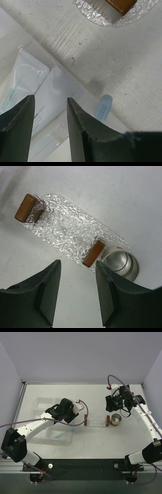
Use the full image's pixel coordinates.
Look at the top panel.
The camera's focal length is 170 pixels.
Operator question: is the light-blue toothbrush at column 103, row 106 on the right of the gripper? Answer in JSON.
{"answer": true}

